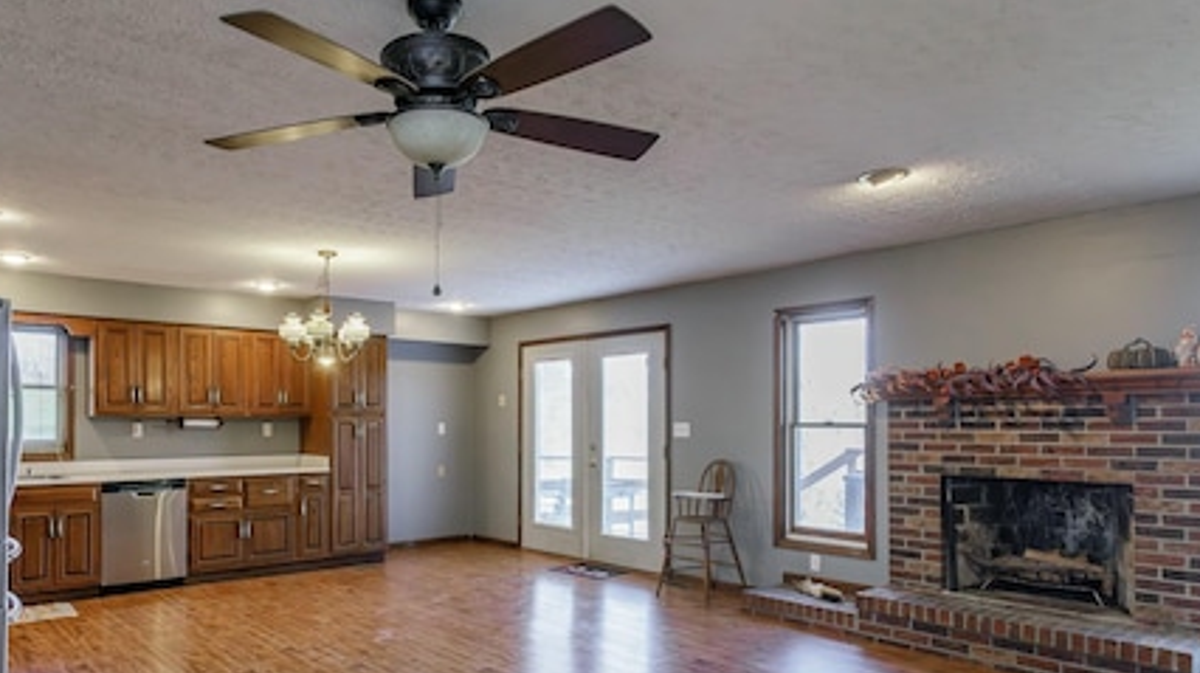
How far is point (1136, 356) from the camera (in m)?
4.172
